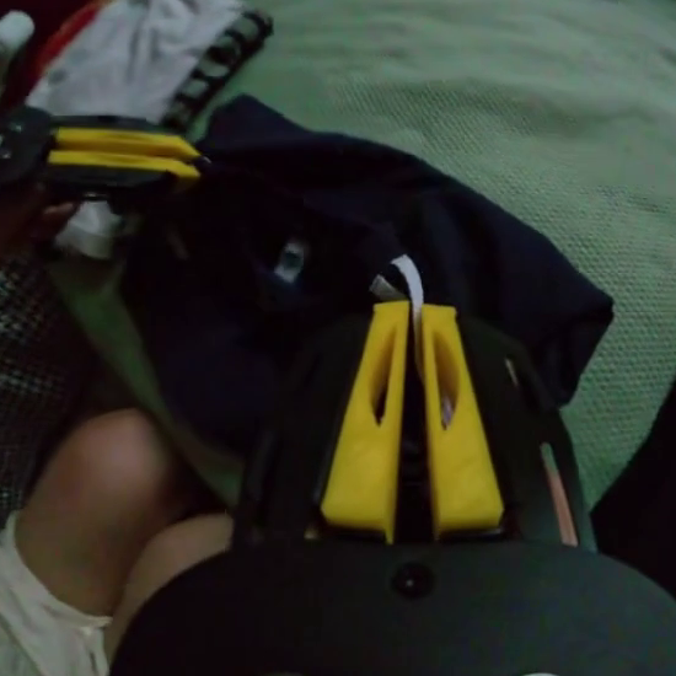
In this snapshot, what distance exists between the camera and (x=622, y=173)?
0.850ft

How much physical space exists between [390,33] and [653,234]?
45.5 centimetres

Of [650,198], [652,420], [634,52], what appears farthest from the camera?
[634,52]

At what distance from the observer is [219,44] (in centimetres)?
35.1

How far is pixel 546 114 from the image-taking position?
29.7 centimetres

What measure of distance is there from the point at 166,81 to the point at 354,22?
30.2 cm

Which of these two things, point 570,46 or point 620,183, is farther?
point 570,46

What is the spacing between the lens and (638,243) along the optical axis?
238 millimetres

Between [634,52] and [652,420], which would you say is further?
[634,52]

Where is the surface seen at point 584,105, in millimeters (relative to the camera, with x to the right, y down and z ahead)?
(287, -293, 287)

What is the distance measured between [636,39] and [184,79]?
2.481 ft

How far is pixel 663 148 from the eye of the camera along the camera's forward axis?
24.9 centimetres

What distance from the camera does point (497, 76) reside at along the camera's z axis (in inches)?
12.71

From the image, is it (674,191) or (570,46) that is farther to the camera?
(570,46)

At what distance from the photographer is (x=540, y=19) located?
35.1 cm

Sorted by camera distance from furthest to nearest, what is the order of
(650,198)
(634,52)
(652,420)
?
(634,52), (650,198), (652,420)

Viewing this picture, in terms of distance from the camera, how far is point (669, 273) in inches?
8.68

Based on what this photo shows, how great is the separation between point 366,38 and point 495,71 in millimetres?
201

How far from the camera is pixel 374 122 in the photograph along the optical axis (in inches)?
13.76

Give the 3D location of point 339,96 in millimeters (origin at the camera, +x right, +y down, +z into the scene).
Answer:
(-13, -298, 370)

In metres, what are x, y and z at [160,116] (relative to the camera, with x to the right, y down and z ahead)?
(-0.237, -0.262, 0.356)

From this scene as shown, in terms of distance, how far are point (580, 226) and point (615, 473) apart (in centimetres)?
23.2

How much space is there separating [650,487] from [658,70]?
25.13 inches
